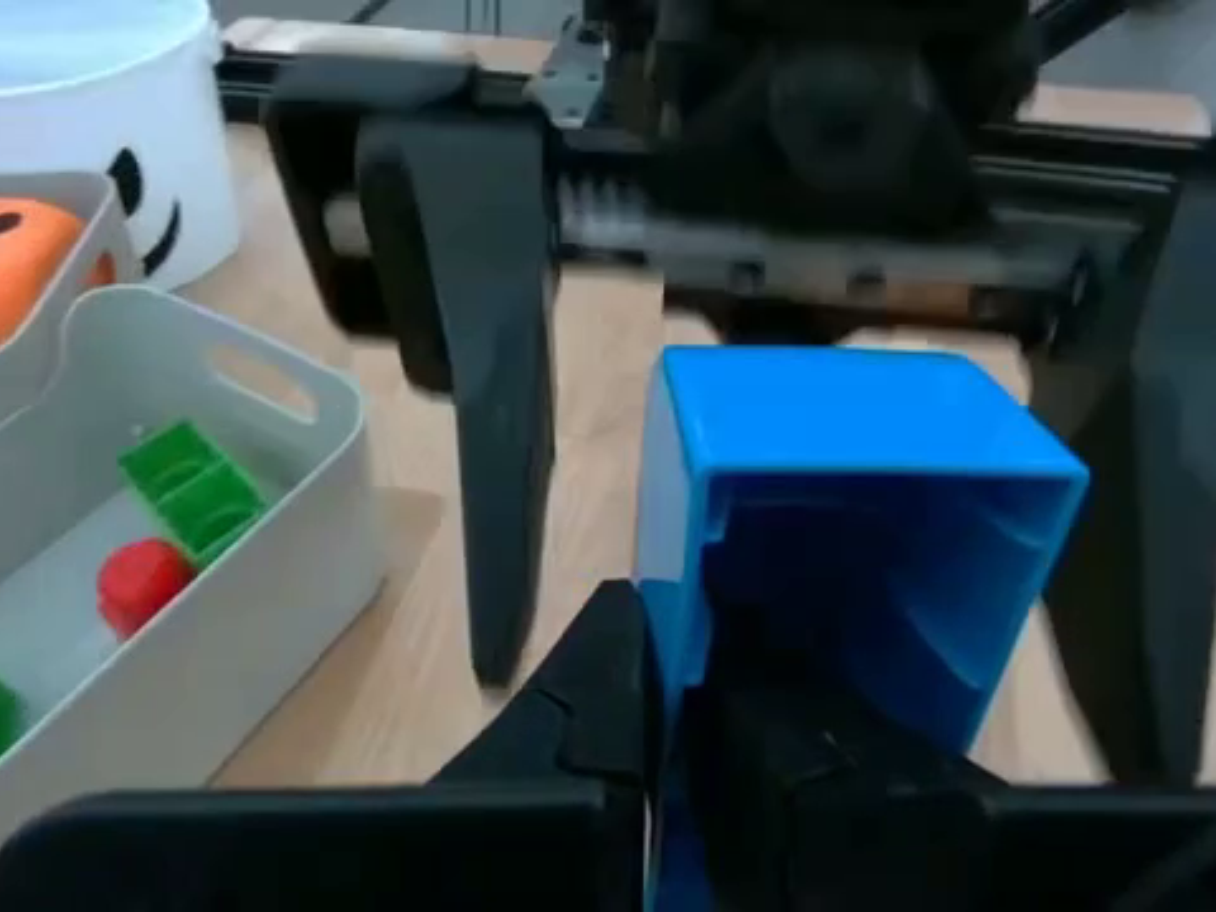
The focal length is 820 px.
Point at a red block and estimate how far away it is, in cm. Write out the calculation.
Pixel: (143, 578)
Edge pixels: (102, 612), (174, 548)
Size in pixels = √((174 - 102)² + (612 - 548)²) = 96 px
Real size ≈ 3.0 cm
Depth = focal length × real size / size in pixels = 820 × 3.0 / 96 = 25.6 cm
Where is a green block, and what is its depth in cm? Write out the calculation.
Pixel: (193, 485)
Edge pixels: (157, 515), (230, 460)
Size in pixels = √((230 - 157)² + (515 - 460)²) = 91 px
Real size ≈ 3.0 cm
Depth = focal length × real size / size in pixels = 820 × 3.0 / 91 = 27.0 cm
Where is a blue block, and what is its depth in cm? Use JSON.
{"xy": [936, 497], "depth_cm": 8.8}
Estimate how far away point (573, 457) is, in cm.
34.8
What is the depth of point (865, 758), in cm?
6.1
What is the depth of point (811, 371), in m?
0.083
